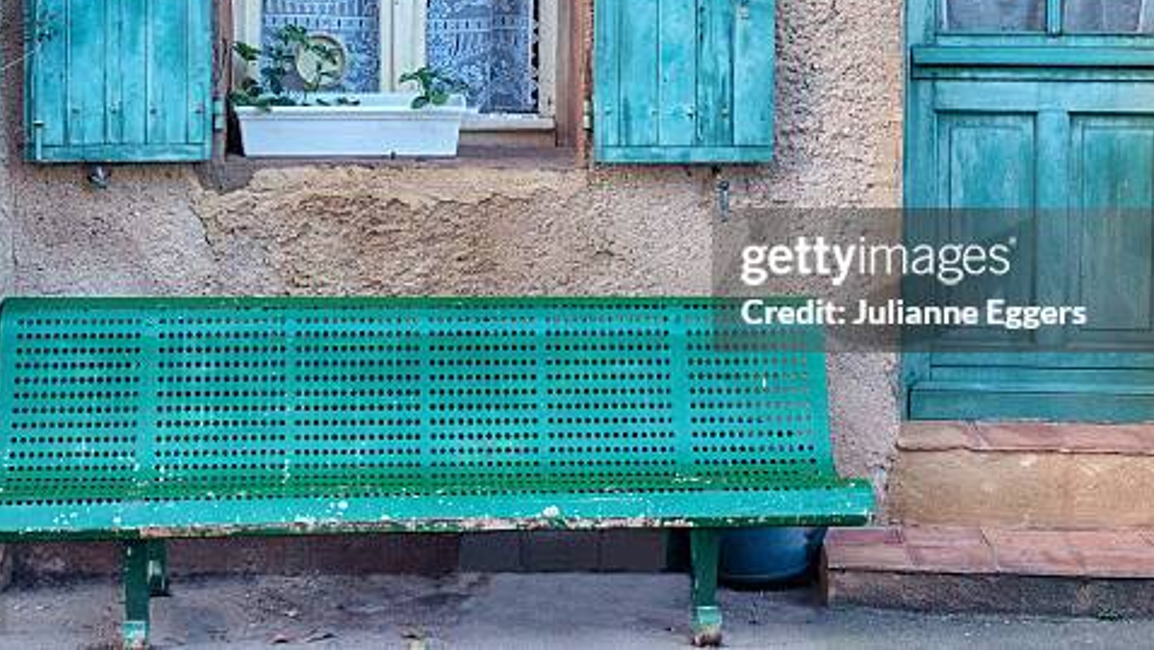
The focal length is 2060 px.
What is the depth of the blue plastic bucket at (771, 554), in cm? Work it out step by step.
Edge pixels: (719, 557), (819, 557)
True span ≈ 25.2 cm
Span in the image = 819 − 719 = 100 px
Depth = focal length × true span ÷ span in the image = 2060 × 25.2 ÷ 100 = 519.1 cm
